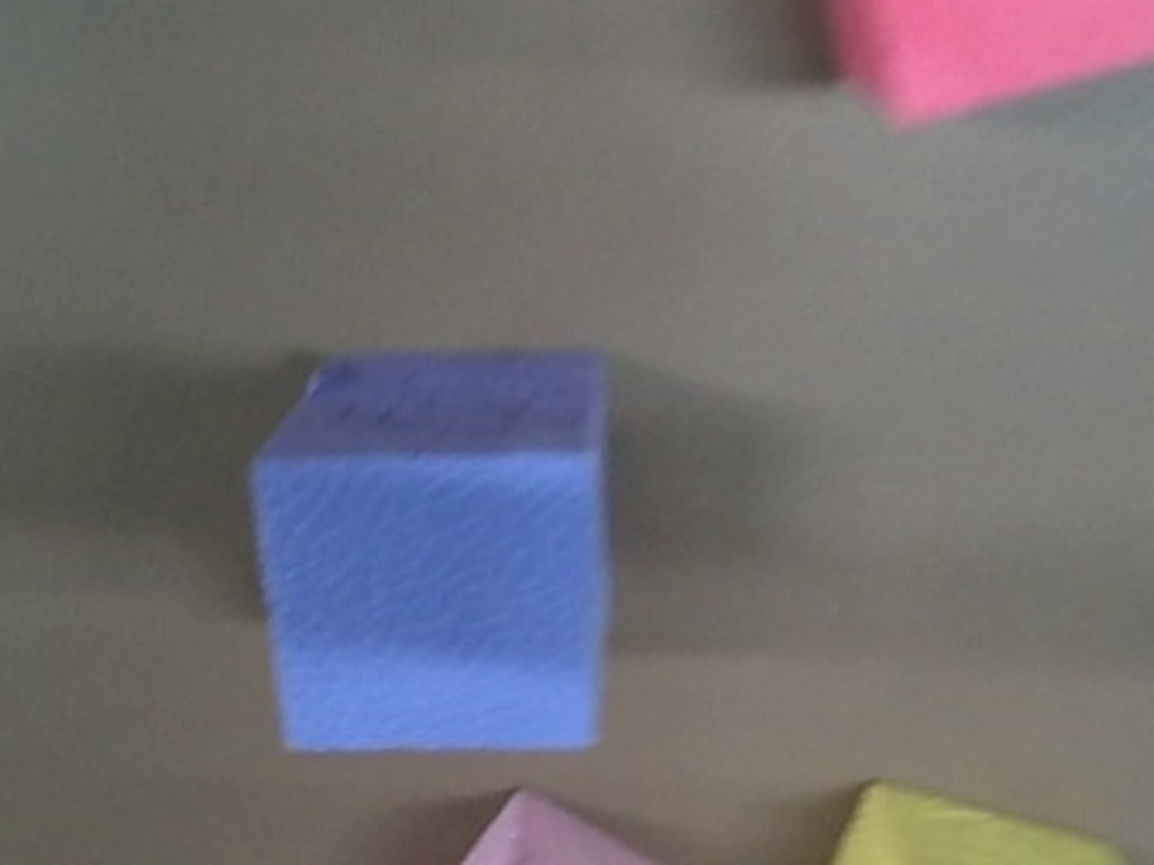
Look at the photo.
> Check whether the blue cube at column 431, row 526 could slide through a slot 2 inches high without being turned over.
No
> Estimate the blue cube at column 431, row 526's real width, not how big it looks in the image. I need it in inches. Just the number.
2.4
